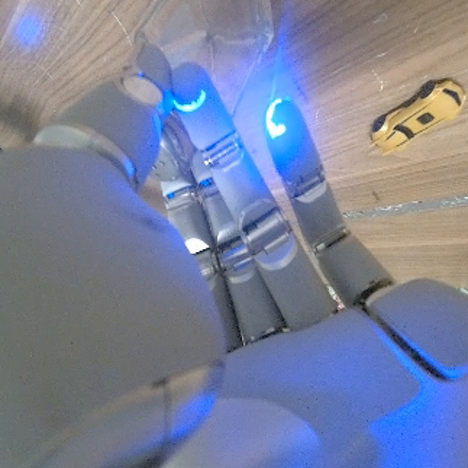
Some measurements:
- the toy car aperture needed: 0.027 m.
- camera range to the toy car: 0.241 m.
